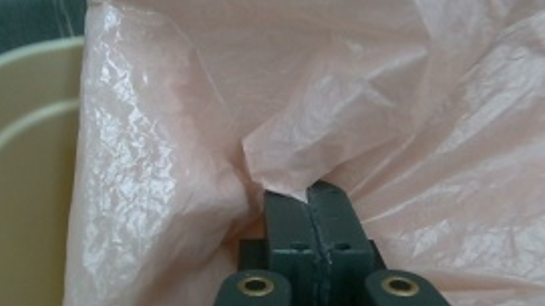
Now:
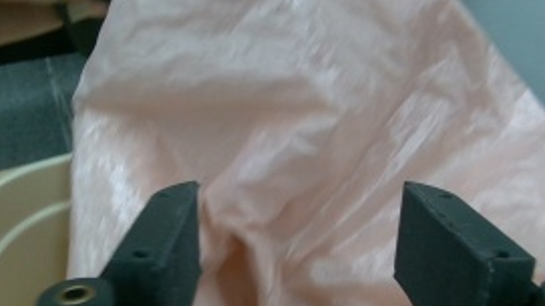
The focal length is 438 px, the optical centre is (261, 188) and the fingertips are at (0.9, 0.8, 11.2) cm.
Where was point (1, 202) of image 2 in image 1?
out of view
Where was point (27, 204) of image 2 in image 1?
[25, 96]
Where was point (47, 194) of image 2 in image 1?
[49, 89]
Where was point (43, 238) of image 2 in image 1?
[45, 142]
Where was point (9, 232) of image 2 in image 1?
[2, 131]
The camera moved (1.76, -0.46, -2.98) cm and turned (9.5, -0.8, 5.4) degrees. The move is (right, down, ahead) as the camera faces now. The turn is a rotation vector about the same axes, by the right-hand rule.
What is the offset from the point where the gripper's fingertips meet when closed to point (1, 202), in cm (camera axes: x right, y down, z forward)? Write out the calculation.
Match in image 1: out of view, so can't triangulate
Estimated depth ≈ 15.0 cm
Right of the camera = (x − centre x) × depth / focal length = (1 − 261) × 15.0 / 438 = -8.9 cm
Down from the camera = (y − centre y) × depth / focal length = (202 − 188) × 15.0 / 438 = 0.5 cm
Offset = (right, down, depth) − fingertips = (-8.9, 0.5, 15.0) − (0.9, 0.8, 11.2) = (-9.8, -0.3, 3.8) cm
Between the fingers? no
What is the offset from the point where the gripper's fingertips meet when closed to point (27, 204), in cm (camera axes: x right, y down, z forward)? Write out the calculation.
Match in image 1: (25, 96)
Lens distortion: small
With the camera's turn undone = (25, 96) rotated by (-9.5, 0.8, -5.4) degrees = (33, 192)
Disparity in y = 192 − 204 = -12 px
Pixels from centre = 192 − 188 = 4 px
Depth = (focal length × move down − pixels from centre × move ahead) / disparity = (438 × (-0.46) − 4 × (-2.98)) / (-12) = (-201.48 − (-11.92)) / (-12) = -189.56 / (-12) = 15.8 cm
Right of the camera = (x − centre x) × depth / focal length = (27 − 261) × 15.8 / 438 = -8.4 cm
Down from the camera = (y − centre y) × depth / focal length = (204 − 188) × 15.8 / 438 = 0.6 cm
Offset = (right, down, depth) − fingertips = (-8.4, 0.6, 15.8) − (0.9, 0.8, 11.2) = (-9.3, -0.2, 4.6) cm
Between the fingers? no
